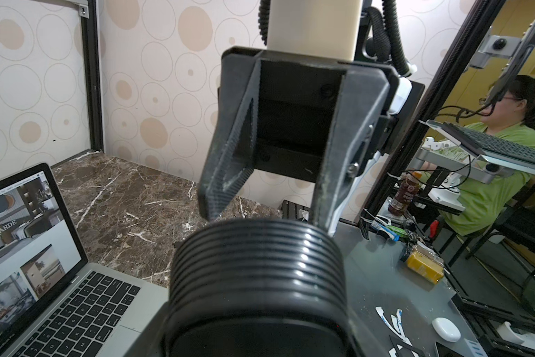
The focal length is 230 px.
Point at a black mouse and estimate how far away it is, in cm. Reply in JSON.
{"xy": [255, 277], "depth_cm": 5.8}
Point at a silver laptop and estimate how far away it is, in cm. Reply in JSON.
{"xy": [32, 296], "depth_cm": 36.4}
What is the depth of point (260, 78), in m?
0.13
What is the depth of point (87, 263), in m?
0.47
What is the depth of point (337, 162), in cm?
8.7
